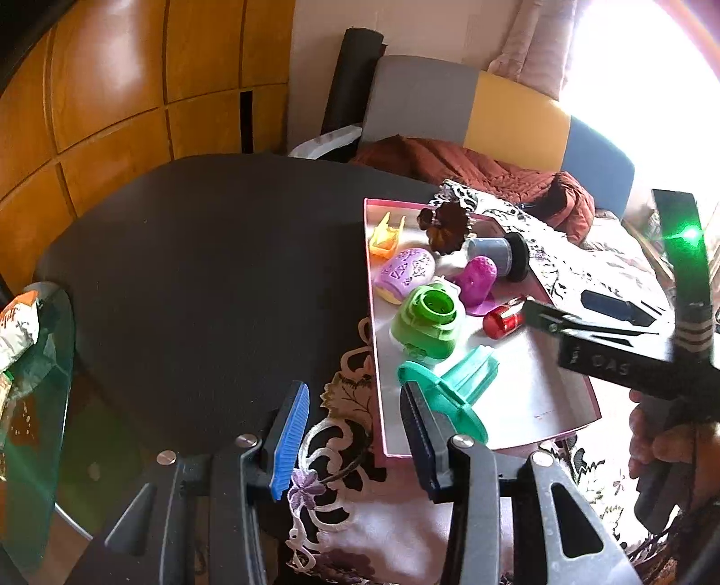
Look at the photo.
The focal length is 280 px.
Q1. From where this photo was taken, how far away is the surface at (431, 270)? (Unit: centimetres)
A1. 24.1 centimetres.

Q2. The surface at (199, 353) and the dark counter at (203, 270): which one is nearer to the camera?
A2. The surface at (199, 353).

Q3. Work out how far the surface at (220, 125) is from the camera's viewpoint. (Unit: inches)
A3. 29.4 inches.

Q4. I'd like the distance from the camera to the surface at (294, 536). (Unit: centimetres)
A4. 11.6 centimetres.

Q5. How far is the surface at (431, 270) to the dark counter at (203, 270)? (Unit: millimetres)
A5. 224 millimetres.

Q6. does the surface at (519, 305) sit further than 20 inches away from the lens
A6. No.

